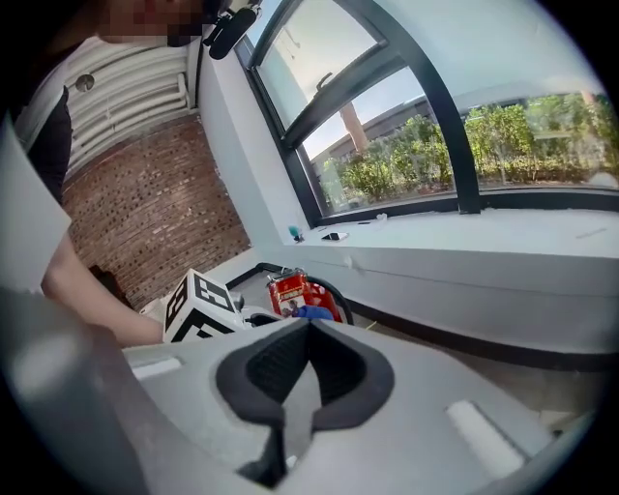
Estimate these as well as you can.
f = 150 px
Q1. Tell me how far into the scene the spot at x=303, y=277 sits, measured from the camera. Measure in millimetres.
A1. 298 millimetres from the camera.

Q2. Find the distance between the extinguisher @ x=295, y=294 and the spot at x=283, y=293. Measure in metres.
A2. Roughly 0.025 metres.

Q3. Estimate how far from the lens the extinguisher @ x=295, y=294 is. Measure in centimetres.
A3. 28.8 centimetres or so.

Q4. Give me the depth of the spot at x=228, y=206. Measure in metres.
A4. Close to 1.728 metres.

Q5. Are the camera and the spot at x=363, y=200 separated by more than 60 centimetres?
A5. yes

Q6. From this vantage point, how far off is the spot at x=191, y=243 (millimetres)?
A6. Depth: 1494 millimetres.

